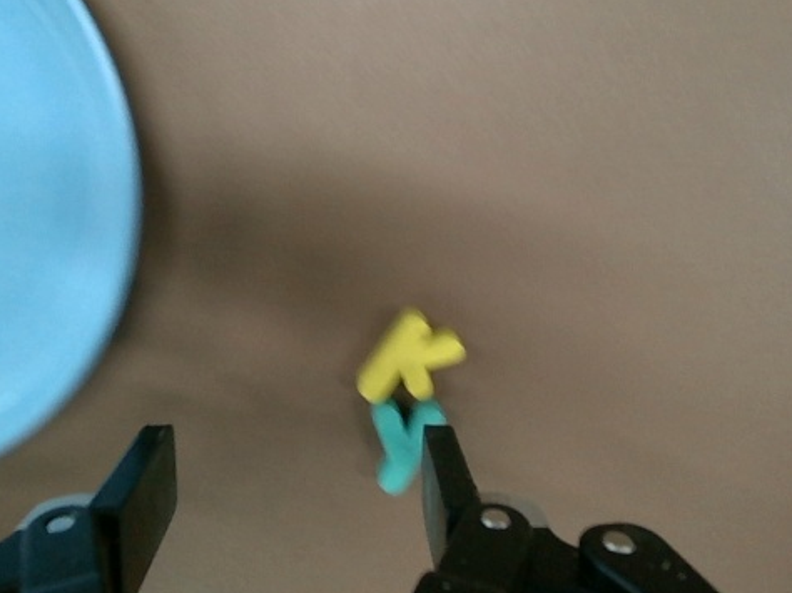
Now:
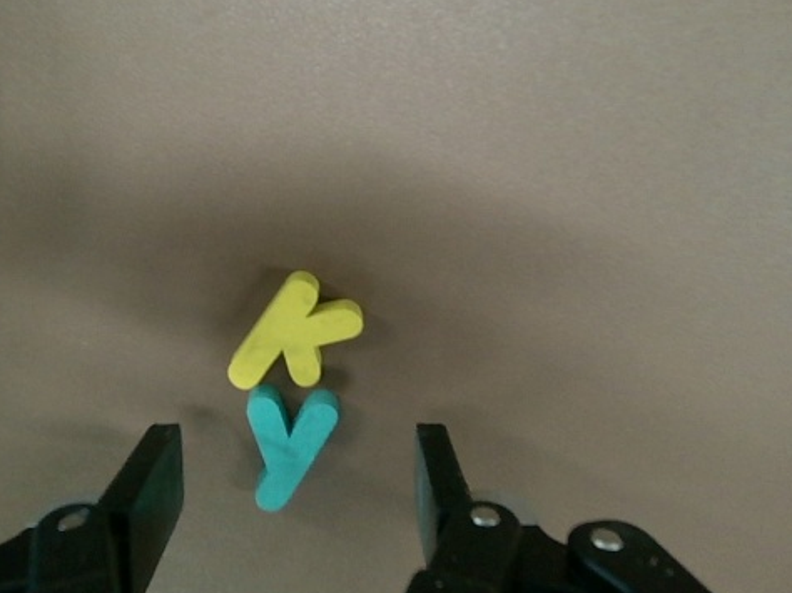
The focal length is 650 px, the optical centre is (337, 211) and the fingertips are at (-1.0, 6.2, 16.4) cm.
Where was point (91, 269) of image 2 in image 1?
[252, 310]
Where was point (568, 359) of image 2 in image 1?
[619, 368]
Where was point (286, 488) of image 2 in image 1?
[405, 476]
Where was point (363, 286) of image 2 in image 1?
[460, 318]
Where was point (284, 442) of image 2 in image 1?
[403, 441]
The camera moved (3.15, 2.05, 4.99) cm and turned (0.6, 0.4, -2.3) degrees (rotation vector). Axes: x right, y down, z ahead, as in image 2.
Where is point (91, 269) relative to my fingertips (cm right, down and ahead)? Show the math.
Match in image 1: (252, 310)
Lens distortion: small
Corrected for the turn = (252, 310) rotated by (-0.6, -0.4, 2.3) degrees = (243, 313)
Disparity in x = 243 - 91 = 152 px
Pixels from centre = 243 - 337 = -94 px
Depth = (focal length * move right - pixels from centre * move ahead) / disparity = (650 * 3.15 - (-94) * 4.99) / 152 = (2047.5 - (-469.06)) / 152 = 2516.56 / 152 = 16.6 cm
Right of the camera = (x - centre x) * depth / focal length = (91 - 337) * 16.6 / 650 = -6.3 cm
Down from the camera = (y - centre y) * depth / focal length = (269 - 211) * 16.6 / 650 = 1.5 cm
From the fingertips = (right, down, depth) - fingertips = (-6.3, 1.5, 16.6) - (-1.0, 6.2, 16.4) = (-5.3, -4.7, 0.2) cm
Between the fingers? no
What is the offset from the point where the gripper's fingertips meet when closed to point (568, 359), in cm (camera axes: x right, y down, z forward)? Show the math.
Match in image 1: (619, 368)
Lens distortion: small
Corrected for the turn = (619, 368) rotated by (-0.6, -0.4, 2.3) degrees = (608, 386)
Disparity in x = 608 - 568 = 40 px
Pixels from centre = 608 - 337 = 271 px
Depth = (focal length * move right - pixels from centre * move ahead) / disparity = (650 * 3.15 - 271 * 4.99) / 40 = (2047.5 - 1352.29) / 40 = 695.21 / 40 = 17.4 cm
Right of the camera = (x - centre x) * depth / focal length = (568 - 337) * 17.4 / 650 = 6.2 cm
Down from the camera = (y - centre y) * depth / focal length = (359 - 211) * 17.4 / 650 = 4.0 cm
From the fingertips = (right, down, depth) - fingertips = (6.2, 4.0, 17.4) - (-1.0, 6.2, 16.4) = (7.2, -2.2, 1.0) cm
Between the fingers? no
